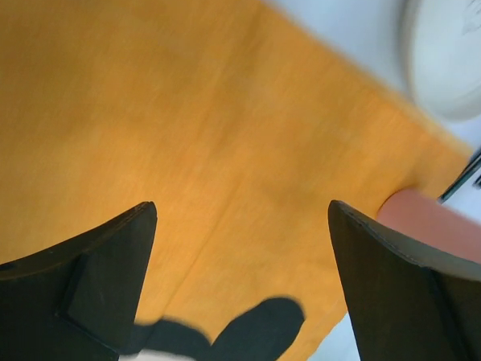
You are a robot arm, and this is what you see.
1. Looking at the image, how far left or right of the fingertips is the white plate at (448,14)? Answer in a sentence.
For the fingers to line up with the white plate, the hand should shift 16.4cm to the right.
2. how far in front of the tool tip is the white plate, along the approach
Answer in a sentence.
Only counting the approach direction, the white plate is forward of the fingertip plane by 17.2cm.
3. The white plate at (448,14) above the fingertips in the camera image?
Yes.
